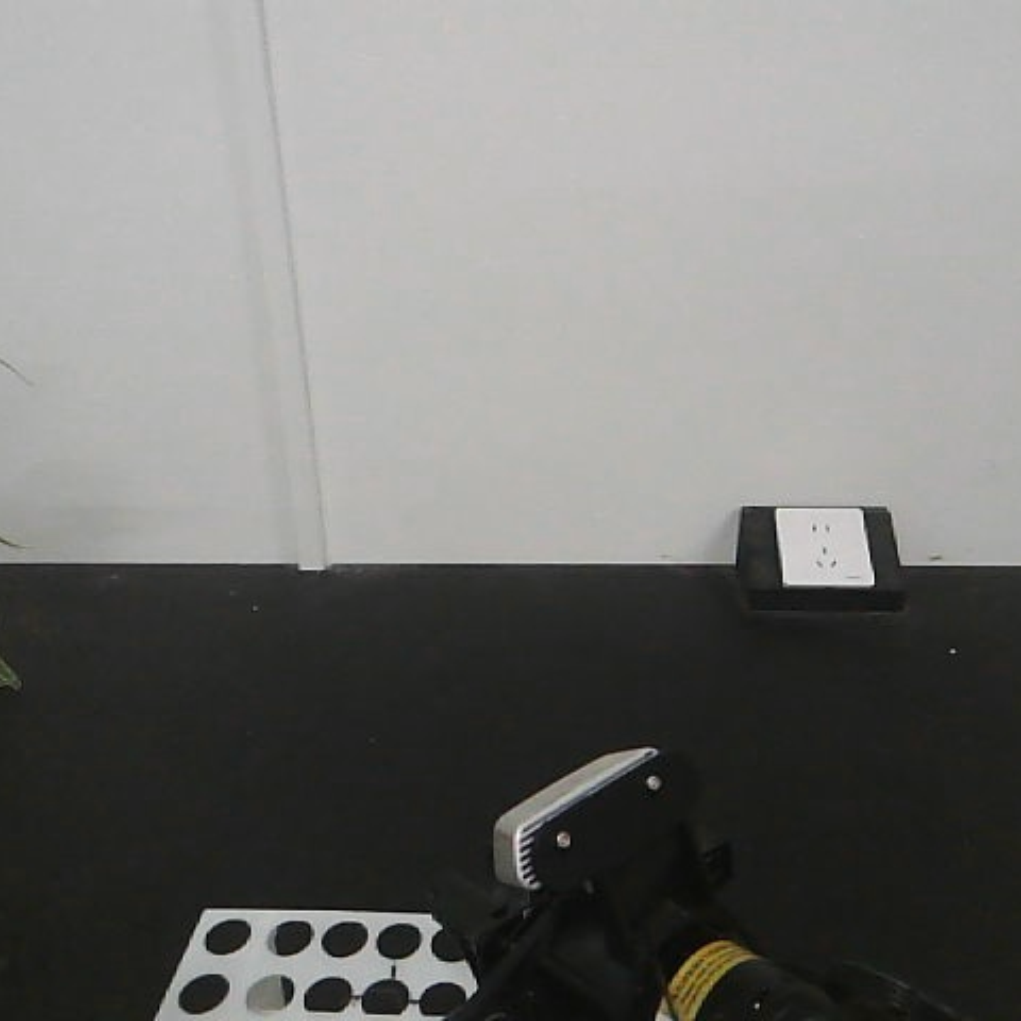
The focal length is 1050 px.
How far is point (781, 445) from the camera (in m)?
1.018
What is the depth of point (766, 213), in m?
0.930
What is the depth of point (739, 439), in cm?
101.7
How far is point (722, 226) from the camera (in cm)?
93.7
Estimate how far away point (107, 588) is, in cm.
104.9
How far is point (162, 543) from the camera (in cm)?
108.2
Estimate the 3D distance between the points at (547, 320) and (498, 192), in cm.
12.2
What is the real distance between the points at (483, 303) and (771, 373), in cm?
27.7
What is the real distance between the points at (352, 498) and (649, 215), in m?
0.401
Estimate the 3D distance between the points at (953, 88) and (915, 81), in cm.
3.3
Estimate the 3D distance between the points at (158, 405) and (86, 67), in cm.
30.5
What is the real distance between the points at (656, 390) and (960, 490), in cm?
32.7
